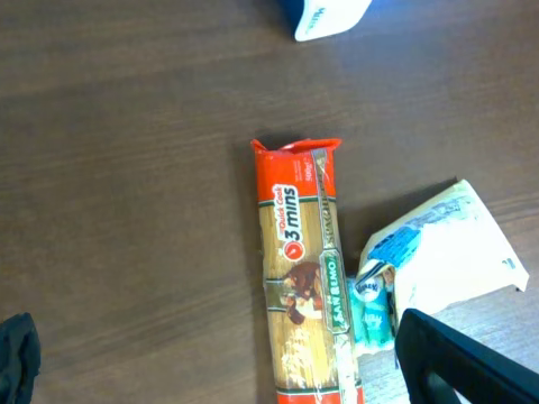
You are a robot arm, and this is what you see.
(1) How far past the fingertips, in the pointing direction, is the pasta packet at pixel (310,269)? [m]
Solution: 0.219
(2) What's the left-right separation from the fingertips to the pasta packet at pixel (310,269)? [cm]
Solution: right 8.8
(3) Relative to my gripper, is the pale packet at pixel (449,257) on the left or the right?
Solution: right
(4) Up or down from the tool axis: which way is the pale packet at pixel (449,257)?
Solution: down
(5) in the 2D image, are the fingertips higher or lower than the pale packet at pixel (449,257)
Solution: lower
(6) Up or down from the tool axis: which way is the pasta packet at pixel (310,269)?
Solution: down
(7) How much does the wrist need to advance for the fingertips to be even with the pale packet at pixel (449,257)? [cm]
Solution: 23.3
